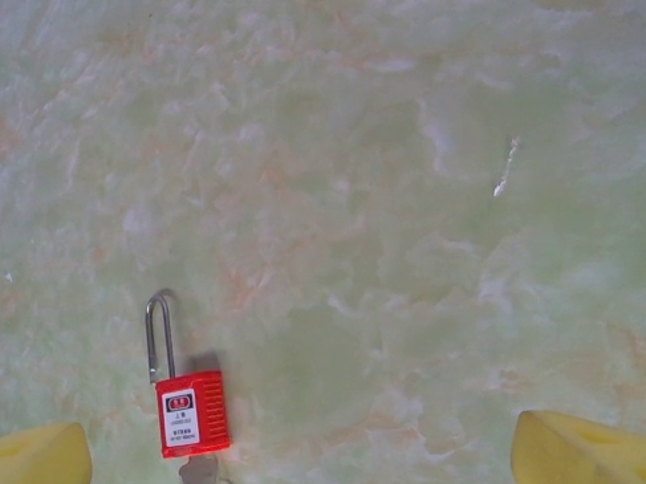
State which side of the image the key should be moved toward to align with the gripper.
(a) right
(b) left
a

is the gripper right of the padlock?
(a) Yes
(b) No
a

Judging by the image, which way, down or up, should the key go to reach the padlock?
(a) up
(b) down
a

